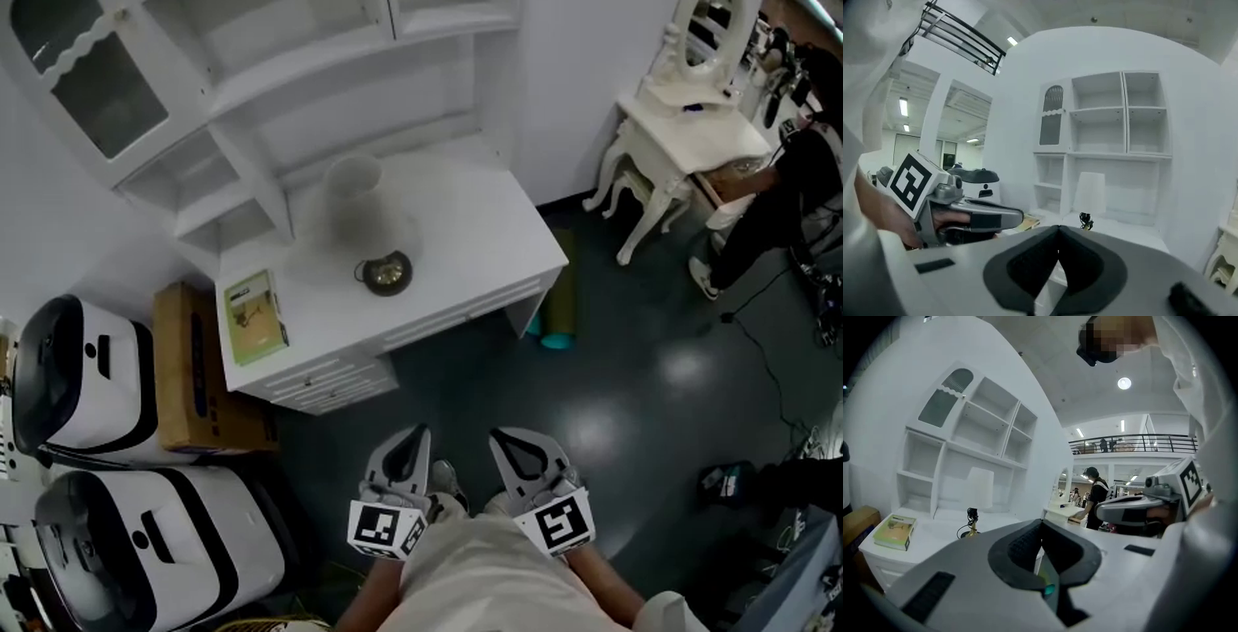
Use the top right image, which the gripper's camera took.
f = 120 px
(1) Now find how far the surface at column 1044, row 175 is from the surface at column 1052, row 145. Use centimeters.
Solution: 33.7 centimeters
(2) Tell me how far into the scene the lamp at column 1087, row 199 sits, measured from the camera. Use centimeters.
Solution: 46.6 centimeters
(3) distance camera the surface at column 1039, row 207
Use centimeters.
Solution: 106.2 centimeters
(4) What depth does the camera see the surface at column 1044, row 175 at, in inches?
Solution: 43.9 inches
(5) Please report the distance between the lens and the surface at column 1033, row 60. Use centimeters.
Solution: 158.6 centimeters
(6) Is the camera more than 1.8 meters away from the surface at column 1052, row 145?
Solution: no
